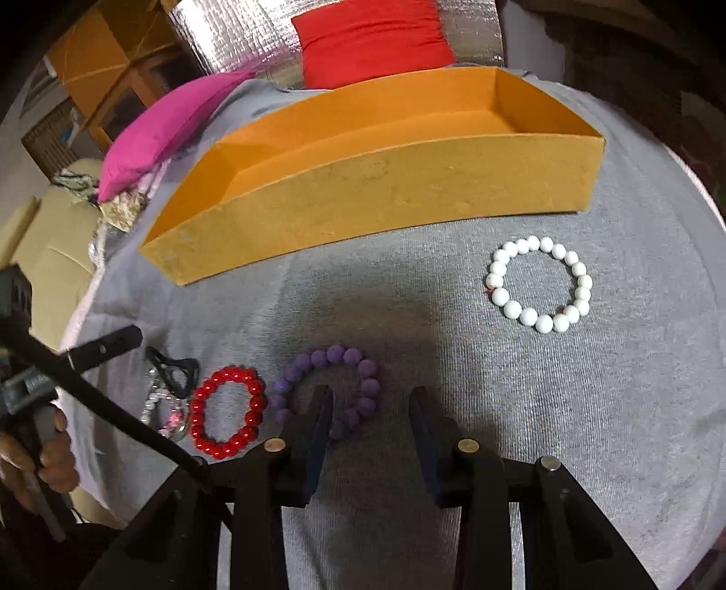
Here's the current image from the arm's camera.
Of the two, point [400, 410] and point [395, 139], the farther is point [395, 139].
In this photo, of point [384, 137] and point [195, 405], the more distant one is point [384, 137].
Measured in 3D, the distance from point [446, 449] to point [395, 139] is 28 cm.
